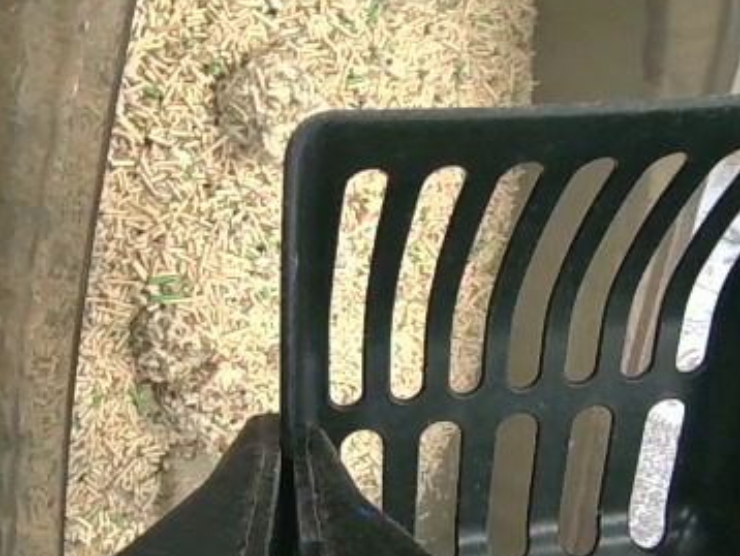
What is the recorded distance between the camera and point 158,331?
0.273 meters

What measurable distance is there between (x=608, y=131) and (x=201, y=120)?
0.170 metres

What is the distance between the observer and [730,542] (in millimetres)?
166

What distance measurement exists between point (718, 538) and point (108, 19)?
168 millimetres

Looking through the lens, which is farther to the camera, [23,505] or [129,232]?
[129,232]

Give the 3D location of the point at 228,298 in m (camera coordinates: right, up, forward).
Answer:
(-0.051, -0.008, 0.288)

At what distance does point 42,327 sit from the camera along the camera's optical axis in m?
0.189

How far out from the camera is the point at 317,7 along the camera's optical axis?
0.287 m

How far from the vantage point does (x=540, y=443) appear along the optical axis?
161 millimetres

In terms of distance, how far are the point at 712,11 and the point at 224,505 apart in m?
0.259

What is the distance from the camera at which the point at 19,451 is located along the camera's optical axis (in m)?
0.196

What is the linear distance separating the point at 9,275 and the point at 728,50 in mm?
237

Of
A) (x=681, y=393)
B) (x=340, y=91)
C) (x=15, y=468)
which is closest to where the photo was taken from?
(x=681, y=393)

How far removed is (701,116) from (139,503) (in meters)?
0.233

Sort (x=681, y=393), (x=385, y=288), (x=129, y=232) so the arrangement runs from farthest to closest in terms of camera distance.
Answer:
(x=129, y=232) → (x=681, y=393) → (x=385, y=288)

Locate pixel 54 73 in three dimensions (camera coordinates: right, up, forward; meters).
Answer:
(-0.070, 0.045, 0.178)

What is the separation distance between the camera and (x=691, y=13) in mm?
298

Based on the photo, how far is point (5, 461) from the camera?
0.197 metres

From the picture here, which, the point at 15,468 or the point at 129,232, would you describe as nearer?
the point at 15,468

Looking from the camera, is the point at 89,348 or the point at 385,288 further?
the point at 89,348

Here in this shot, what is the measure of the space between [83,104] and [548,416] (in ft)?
0.390

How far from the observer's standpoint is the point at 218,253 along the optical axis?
28.3cm

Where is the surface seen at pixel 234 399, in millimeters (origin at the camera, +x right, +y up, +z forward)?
(-51, -46, 301)
